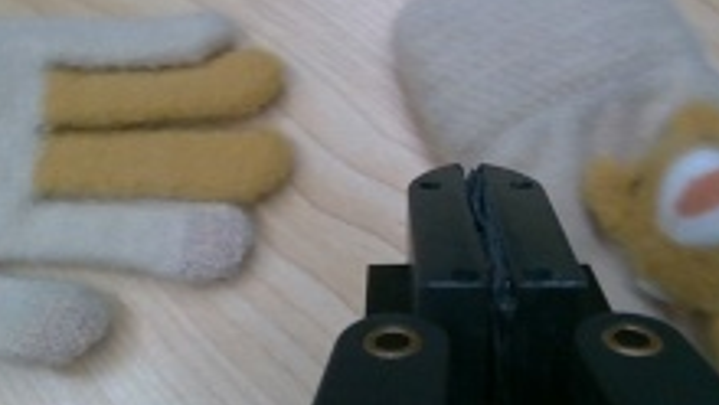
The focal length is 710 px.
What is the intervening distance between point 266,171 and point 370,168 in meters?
0.03

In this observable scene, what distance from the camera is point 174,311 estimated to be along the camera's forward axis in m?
0.19

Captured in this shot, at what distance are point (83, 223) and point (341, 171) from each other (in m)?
0.07

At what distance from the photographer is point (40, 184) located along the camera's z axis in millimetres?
196

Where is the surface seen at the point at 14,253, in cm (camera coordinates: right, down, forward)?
(-9.1, 1.3, 19.7)

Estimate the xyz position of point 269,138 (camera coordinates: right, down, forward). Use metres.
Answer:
(-0.024, -0.017, 0.194)

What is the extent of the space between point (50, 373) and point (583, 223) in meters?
0.14

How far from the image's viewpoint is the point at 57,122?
0.20 metres

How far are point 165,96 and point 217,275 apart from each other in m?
0.05

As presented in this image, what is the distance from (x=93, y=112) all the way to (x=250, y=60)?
44 mm

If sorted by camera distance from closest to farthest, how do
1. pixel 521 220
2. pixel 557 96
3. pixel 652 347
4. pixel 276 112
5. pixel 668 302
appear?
pixel 652 347 < pixel 521 220 < pixel 668 302 < pixel 557 96 < pixel 276 112

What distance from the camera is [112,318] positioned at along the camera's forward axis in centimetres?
18.8

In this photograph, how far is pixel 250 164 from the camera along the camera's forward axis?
19.1 centimetres

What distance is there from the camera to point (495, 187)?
0.325ft

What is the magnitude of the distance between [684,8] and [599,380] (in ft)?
0.55

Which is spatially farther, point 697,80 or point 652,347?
point 697,80

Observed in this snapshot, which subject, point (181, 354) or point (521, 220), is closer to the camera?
point (521, 220)

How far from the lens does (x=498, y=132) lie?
175 mm

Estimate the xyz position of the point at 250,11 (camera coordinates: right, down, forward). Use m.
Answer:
(-0.033, -0.058, 0.216)

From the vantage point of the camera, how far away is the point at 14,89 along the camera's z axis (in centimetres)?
19.8

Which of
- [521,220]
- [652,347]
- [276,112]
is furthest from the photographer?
[276,112]

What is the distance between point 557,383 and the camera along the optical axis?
0.08m
